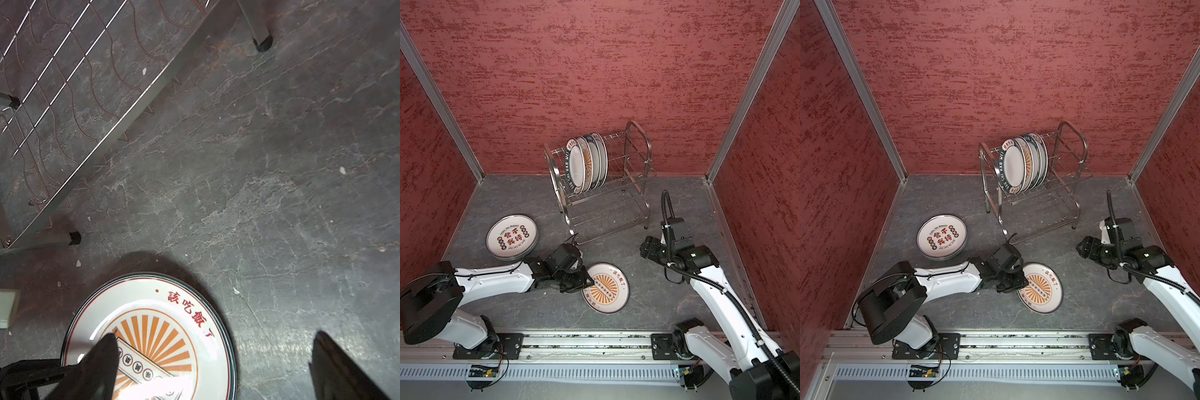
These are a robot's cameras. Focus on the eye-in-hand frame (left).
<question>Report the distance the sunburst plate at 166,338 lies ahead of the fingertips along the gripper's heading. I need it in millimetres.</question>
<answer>126 millimetres</answer>
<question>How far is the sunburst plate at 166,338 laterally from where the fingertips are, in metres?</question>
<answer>0.050 metres to the left</answer>
